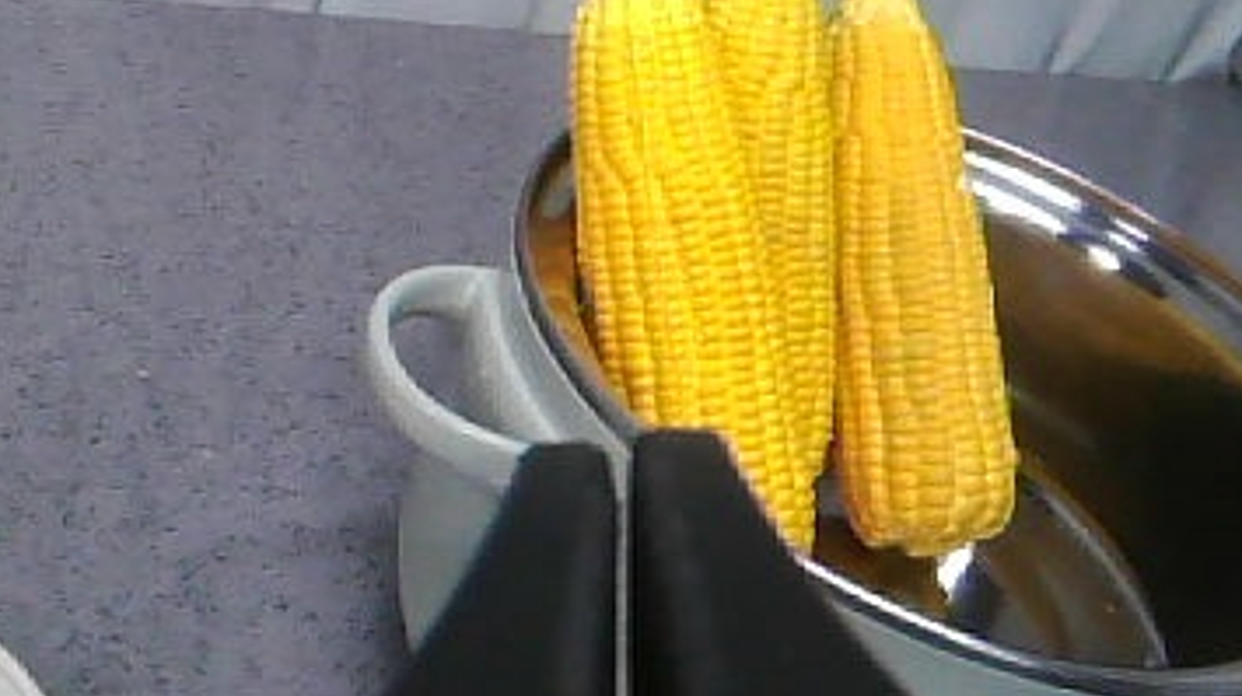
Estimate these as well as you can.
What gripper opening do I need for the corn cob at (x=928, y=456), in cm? 4cm
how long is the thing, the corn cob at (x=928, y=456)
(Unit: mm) 155mm
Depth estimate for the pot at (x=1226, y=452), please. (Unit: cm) 49cm
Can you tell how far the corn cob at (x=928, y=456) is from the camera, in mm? 462mm
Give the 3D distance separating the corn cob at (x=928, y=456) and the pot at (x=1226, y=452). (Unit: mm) 91mm
